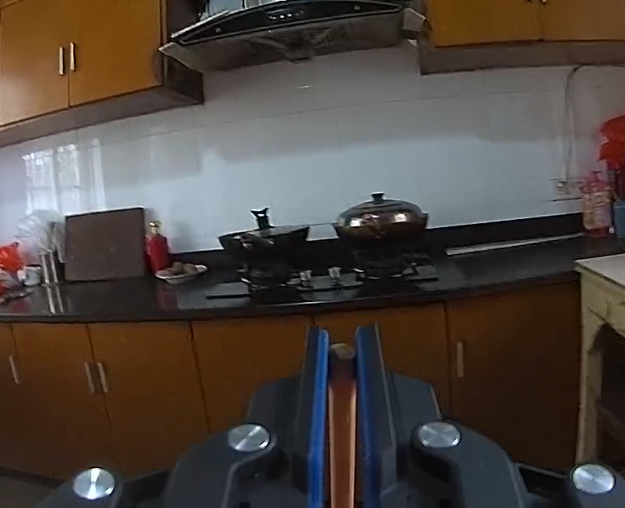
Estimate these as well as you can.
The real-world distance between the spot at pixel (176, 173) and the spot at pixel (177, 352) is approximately 0.82 m.
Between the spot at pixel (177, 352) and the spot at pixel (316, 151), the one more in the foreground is the spot at pixel (177, 352).
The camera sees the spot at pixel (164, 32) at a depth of 1.56 m.
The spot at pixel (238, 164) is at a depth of 1.94 m.
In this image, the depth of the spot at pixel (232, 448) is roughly 0.08 m.
